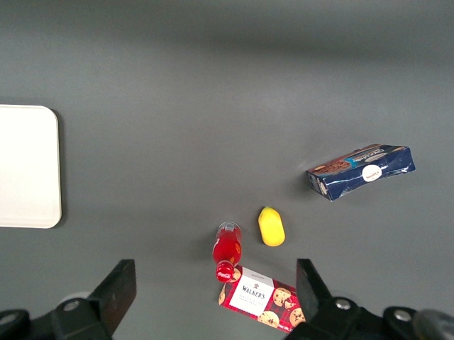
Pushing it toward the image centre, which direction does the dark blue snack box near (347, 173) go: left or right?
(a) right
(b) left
b
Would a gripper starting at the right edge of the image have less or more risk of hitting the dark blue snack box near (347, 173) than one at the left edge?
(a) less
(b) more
b
